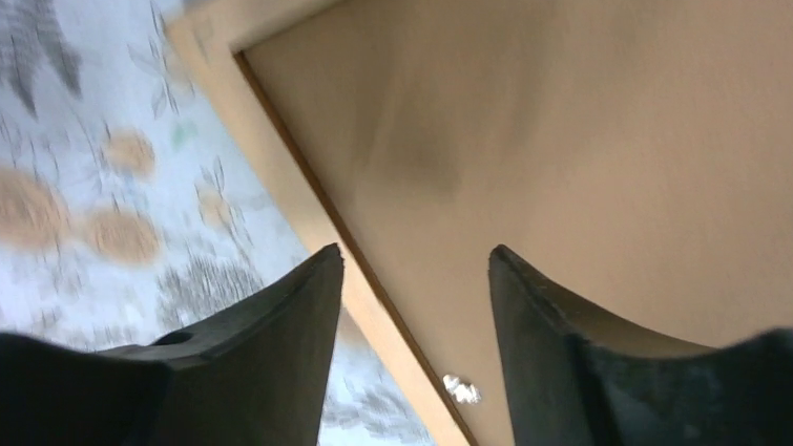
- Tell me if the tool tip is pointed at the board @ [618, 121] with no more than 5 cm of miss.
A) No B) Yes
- A
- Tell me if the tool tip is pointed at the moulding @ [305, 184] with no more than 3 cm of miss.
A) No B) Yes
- A
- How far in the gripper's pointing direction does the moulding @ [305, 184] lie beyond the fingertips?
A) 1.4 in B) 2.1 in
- A
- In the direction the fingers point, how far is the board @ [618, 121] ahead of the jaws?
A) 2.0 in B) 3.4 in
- A
